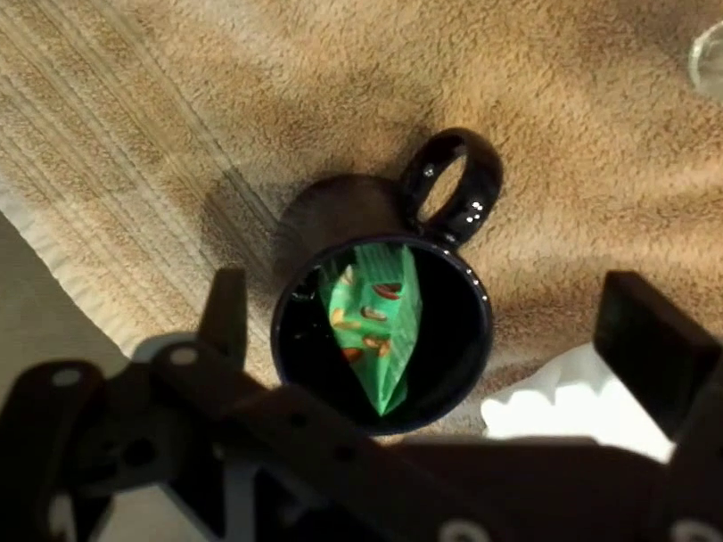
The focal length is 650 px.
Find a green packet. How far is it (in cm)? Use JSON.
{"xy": [368, 280], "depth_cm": 25.3}
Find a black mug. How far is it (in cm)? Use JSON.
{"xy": [357, 209], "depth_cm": 26.5}
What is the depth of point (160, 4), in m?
0.293
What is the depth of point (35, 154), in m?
0.314
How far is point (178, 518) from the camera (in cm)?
131.8
